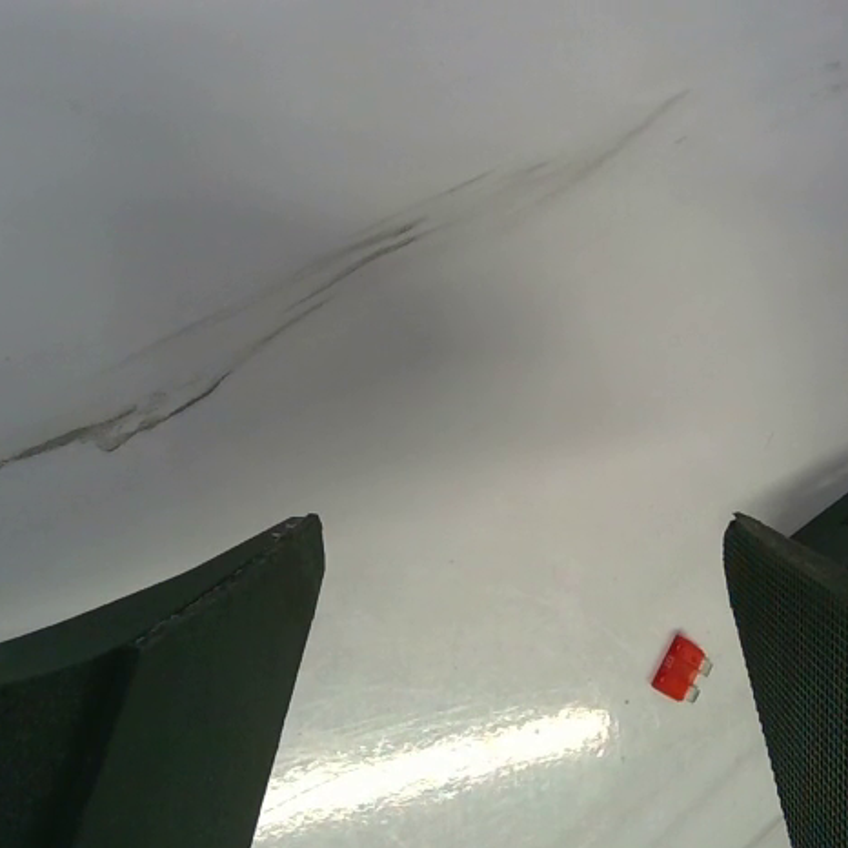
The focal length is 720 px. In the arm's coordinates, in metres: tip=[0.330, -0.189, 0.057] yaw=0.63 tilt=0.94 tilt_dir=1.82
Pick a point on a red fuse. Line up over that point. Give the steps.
Red fuse: at (686, 663)
Where the gripper would land: (416, 500)
Offset right in the picture ≈ 0.091 m
Offset up in the picture ≈ -0.058 m
Picture right, in the arm's axes = (cos(yaw), sin(yaw)) = (cos(0.63), sin(0.63)) = (0.808, 0.589)
Picture up, in the arm's axes = (-sin(yaw), cos(yaw)) = (-0.589, 0.808)
Move = offset right · picture right + offset up · picture up = 0.091 · (0.808, 0.589) + (-0.058) · (-0.589, 0.808) = (0.108, 0.007) m
Goal = tip + move = (0.330, -0.189) + (0.108, 0.007) = (0.438, -0.182) m
Length of the move = √(0.108² + 0.007²) = 0.108 m
Already lined up (within 0.02 m)? 0.108 ≥ 0.02, so no
